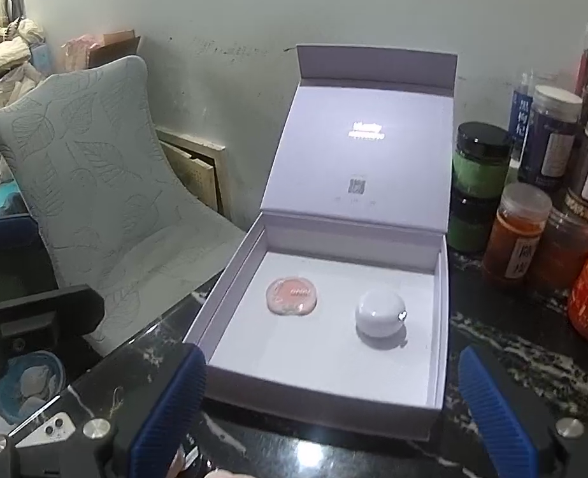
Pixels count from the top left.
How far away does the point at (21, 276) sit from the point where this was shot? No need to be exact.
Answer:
87cm
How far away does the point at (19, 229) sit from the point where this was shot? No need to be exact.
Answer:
18cm
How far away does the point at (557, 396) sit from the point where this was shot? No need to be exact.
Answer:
31cm
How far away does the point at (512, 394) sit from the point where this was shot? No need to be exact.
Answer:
8cm
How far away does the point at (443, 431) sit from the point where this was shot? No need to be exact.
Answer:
30cm
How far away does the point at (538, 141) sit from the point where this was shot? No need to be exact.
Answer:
37cm
